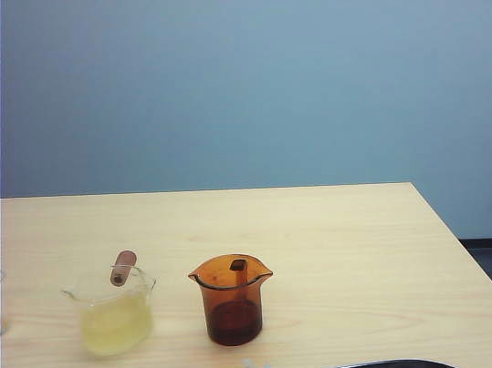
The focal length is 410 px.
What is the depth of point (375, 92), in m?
1.77
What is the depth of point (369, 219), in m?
0.61
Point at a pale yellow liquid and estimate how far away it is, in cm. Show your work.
Position in the image: (114, 325)
Edges: (109, 300), (128, 349)
Apparent size = sqrt((128 - 109)**2 + (349 - 300)**2) = 53 px
Physical size ~ 4.8 cm
Depth = focal length * physical size / apparent size = 410 * 4.8 / 53 = 37.1 cm
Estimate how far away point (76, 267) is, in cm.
49.9
